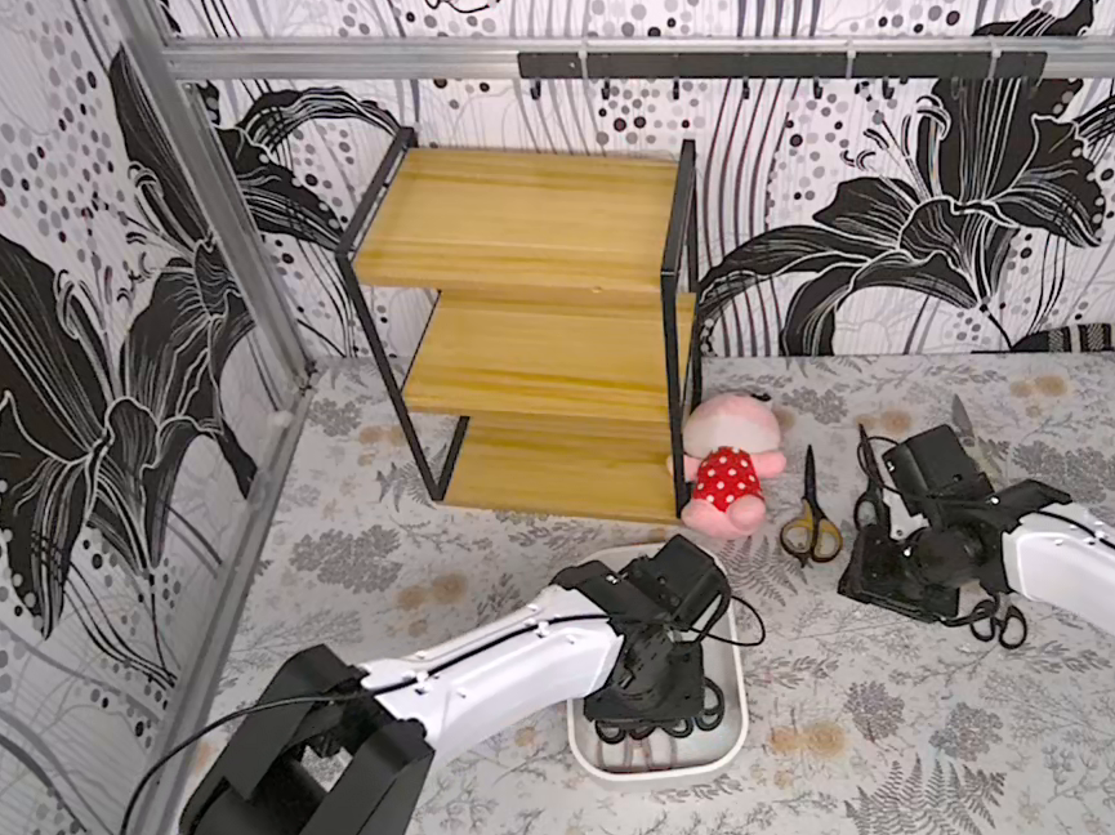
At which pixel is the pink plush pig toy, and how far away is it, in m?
(731, 441), 1.079 m
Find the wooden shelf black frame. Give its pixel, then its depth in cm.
(530, 317), 106.4 cm
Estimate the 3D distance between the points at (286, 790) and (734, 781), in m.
0.489
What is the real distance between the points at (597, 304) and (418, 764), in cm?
45.0
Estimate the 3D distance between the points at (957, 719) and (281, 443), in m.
0.891
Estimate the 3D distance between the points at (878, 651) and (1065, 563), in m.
0.390
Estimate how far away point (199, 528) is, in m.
1.049
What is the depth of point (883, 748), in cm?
90.7
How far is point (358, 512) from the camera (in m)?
1.089
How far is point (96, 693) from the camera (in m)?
0.880
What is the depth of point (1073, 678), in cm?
95.1
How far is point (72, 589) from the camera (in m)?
0.841
